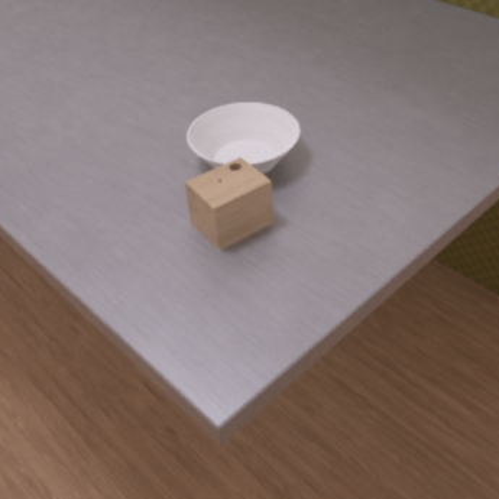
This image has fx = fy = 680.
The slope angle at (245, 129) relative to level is 53 deg.
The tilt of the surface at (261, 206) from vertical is 0 deg.
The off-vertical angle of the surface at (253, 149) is 90 deg.
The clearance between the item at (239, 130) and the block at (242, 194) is 0.8 centimeters.
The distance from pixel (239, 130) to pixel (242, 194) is 21.2 centimeters.
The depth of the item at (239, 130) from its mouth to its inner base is 4.2 centimeters.
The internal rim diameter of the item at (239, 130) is 14.5 centimeters.
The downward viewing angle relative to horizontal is 43 deg.
